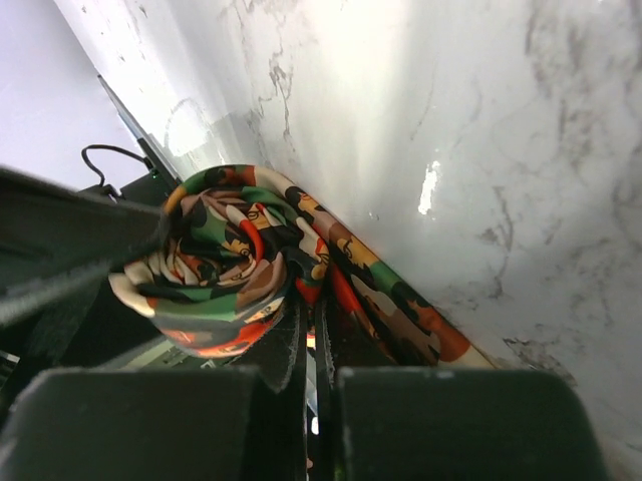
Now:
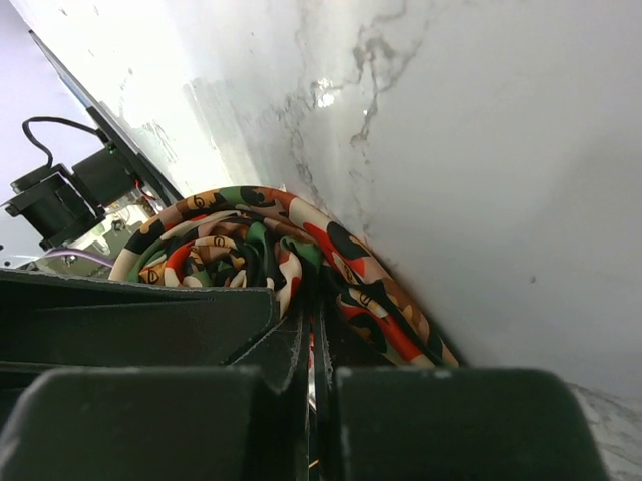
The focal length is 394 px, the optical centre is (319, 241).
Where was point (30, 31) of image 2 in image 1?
[99, 76]
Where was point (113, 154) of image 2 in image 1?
[156, 179]
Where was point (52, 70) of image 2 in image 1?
[113, 108]
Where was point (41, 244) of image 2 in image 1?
hidden
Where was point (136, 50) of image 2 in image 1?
[168, 84]
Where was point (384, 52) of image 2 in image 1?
[281, 74]
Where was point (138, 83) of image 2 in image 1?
[172, 111]
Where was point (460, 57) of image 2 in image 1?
[307, 74]
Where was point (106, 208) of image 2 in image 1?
hidden
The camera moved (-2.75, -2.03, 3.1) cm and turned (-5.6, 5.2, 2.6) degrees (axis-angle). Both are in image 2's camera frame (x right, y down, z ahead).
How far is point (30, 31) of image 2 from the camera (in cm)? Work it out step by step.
Same point in image 1: (99, 76)
Lens distortion: small
Without the rotation = (99, 76) rotated by (5.6, -5.2, -2.6) degrees = (28, 29)
Shift in x = 28 - 30 = -2 px, too small to triangulate
Depth ≈ 59.4 cm
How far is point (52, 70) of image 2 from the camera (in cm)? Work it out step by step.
Same point in image 1: (113, 108)
Lens distortion: small
Without the rotation = (113, 108) rotated by (5.6, -5.2, -2.6) degrees = (48, 66)
Shift in x = 48 - 52 = -4 px, too small to triangulate
Depth ≈ 65.4 cm
